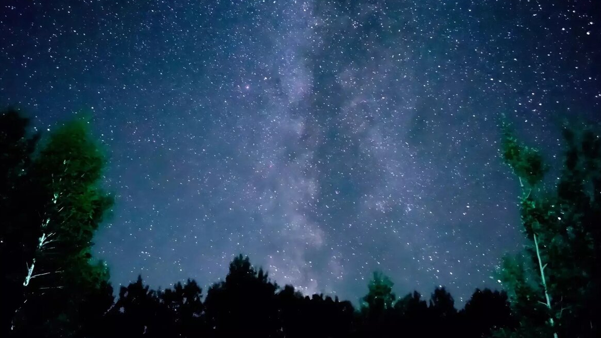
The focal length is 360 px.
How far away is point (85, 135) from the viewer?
1321 centimetres

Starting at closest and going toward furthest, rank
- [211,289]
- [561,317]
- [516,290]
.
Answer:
1. [561,317]
2. [516,290]
3. [211,289]

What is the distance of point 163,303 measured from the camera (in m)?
24.3

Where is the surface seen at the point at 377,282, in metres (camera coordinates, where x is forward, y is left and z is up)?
(25.78, -5.57, -8.20)

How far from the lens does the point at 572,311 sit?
7541 millimetres

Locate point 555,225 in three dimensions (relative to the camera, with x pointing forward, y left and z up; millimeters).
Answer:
(9898, -7097, -1566)

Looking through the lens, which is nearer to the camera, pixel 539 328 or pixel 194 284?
pixel 539 328

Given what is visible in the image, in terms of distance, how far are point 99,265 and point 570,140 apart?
15221mm

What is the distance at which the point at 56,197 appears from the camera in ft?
40.1

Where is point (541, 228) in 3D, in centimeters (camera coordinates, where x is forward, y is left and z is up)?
(1042, -708, -174)

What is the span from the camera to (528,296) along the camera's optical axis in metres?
9.97

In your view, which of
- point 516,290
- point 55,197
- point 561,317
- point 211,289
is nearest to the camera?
point 561,317

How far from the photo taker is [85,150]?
1304 centimetres

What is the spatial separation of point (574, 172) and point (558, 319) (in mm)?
3513

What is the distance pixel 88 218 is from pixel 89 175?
1575 mm

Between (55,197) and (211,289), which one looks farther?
(211,289)

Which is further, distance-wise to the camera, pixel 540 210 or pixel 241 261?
pixel 241 261

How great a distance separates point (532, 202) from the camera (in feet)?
36.6

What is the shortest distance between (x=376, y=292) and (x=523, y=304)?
16.4 metres

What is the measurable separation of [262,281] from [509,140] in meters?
17.0

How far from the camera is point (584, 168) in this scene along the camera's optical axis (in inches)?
334

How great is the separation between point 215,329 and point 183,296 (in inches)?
170

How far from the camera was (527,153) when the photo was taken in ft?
39.2
